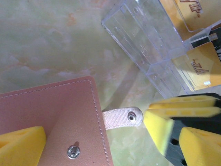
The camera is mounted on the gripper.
Question: Distance of the yellow-gold credit cards seen at (x=198, y=67) from the lens?
[A] 0.118 meters [B] 0.205 meters
Answer: B

Question: Checking: how far is the card holder seen at (x=51, y=114) from my camera right now?
[A] 0.140 meters [B] 0.099 meters [C] 0.070 meters
Answer: B

Question: Estimate, in the real 3D scene, the distance from the small shiny metal snap stud seen at (x=71, y=151) to the card holder seen at (x=51, y=114).
[A] 0.014 meters [B] 0.031 meters [C] 0.151 meters [D] 0.069 meters
Answer: B

Question: From the camera, how far is pixel (x=36, y=144)?
[A] 0.124 meters [B] 0.083 meters [C] 0.275 meters [D] 0.185 meters
Answer: B

Question: Quick one: depth of the counter seen at (x=44, y=45)?
[A] 0.441 meters [B] 0.191 meters [C] 0.290 meters [D] 0.126 meters
Answer: D

Question: Let me check the distance from the yellow-gold credit cards seen at (x=198, y=67) to pixel (x=166, y=5).
[A] 0.065 meters [B] 0.173 meters [C] 0.106 meters [D] 0.282 meters
Answer: C

Question: Compare the depth of pixel (x=42, y=33) and the small shiny metal snap stud seen at (x=71, y=151). Which is farther?
[A] the small shiny metal snap stud seen at (x=71, y=151) [B] pixel (x=42, y=33)
Answer: B

Question: What's the z-distance of pixel (x=40, y=101) from the camera?
[A] 0.028 meters [B] 0.100 meters [C] 0.015 meters [D] 0.053 meters
Answer: B

